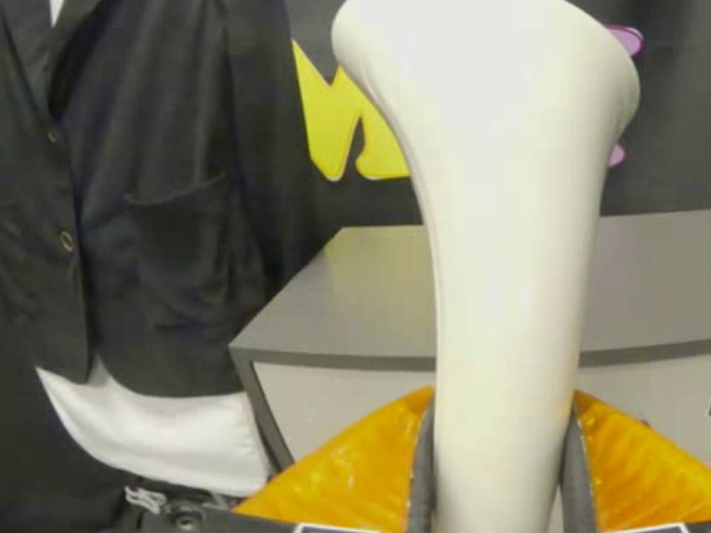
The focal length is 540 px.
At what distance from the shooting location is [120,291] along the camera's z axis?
530mm

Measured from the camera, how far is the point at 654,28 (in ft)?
2.49

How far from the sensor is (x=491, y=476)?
0.367 feet

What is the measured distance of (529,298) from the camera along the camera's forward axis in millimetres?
118

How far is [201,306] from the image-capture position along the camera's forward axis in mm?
510

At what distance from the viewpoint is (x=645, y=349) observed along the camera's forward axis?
33.2 centimetres

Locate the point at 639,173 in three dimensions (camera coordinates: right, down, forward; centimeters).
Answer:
(52.4, -19.3, 88.9)

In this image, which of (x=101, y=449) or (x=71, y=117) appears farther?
(x=101, y=449)

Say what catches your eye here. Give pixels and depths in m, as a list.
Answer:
- white shirt (163,433): 0.570 m
- grey cabinet (690,305): 0.365 m
- white garment steamer (497,239): 0.121 m
- black jacket (139,124): 0.475 m

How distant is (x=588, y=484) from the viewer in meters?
0.09

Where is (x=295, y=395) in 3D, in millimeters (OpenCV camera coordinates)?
(-53, 121, 431)

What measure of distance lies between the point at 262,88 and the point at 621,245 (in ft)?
1.32

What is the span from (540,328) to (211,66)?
43.4 centimetres

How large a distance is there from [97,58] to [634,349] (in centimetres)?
56.2

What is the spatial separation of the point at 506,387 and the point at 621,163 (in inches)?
37.06

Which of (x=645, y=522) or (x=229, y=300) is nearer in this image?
(x=645, y=522)

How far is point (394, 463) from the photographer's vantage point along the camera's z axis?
0.363ft

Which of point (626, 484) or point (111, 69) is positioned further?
point (111, 69)
